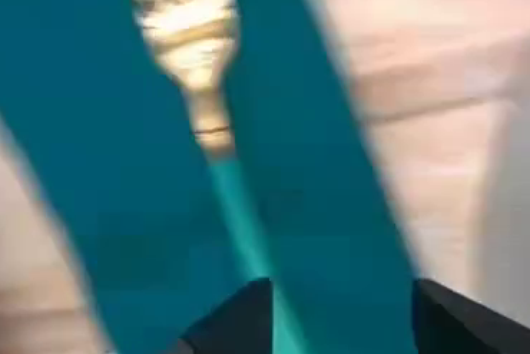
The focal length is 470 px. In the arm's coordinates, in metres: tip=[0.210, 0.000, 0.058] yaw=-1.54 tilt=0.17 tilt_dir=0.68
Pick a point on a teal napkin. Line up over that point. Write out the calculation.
Teal napkin: at (35, 12)
Where the gripper would land: (353, 239)
Error right in the image ≈ -0.113 m
Error up in the image ≈ 0.081 m
Image right, in the arm's axes = (cos(yaw), sin(yaw)) = (cos(-1.54), sin(-1.54)) = (0.031, -1.000)
Image up, in the arm's axes = (-sin(yaw), cos(yaw)) = (1.000, 0.031)
Move = error right × image right + error up × image up = -0.113 × (0.031, -1.000) + 0.081 × (1.000, 0.031) = (0.077, 0.116) m
Goal = tip + move = (0.210, 0.000) + (0.077, 0.116) = (0.287, 0.116) m
Distance to move = √(0.077² + 0.116²) = 0.139 m
Lined up before moving (within 0.02 m)? 0.139 ≥ 0.02, so no
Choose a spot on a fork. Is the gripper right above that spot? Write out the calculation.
Fork: at (186, 17)
Where the gripper would land: (353, 239)
Error right in the image ≈ -0.056 m
Error up in the image ≈ 0.076 m
Image right, in the arm's axes = (cos(yaw), sin(yaw)) = (cos(-1.54), sin(-1.54)) = (0.031, -1.000)
Image up, in the arm's axes = (-sin(yaw), cos(yaw)) = (1.000, 0.031)
Move = error right × image right + error up × image up = -0.056 × (0.031, -1.000) + 0.076 × (1.000, 0.031) = (0.074, 0.058) m
Goal = tip + move = (0.210, 0.000) + (0.074, 0.058) = (0.284, 0.058) m
Distance to move = √(0.074² + 0.058²) = 0.094 m
Lined up (within 0.02 m)? 0.094 ≥ 0.02, so no
